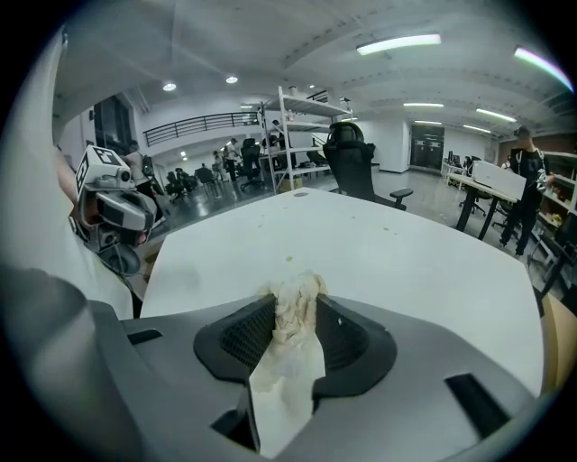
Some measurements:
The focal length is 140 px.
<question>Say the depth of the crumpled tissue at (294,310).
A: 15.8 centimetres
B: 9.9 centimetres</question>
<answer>B</answer>
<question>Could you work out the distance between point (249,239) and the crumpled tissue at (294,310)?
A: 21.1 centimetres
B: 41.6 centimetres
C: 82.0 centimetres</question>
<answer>A</answer>
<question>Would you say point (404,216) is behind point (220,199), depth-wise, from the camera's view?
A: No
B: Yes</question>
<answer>A</answer>
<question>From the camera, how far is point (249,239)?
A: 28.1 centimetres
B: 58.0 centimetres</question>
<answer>A</answer>
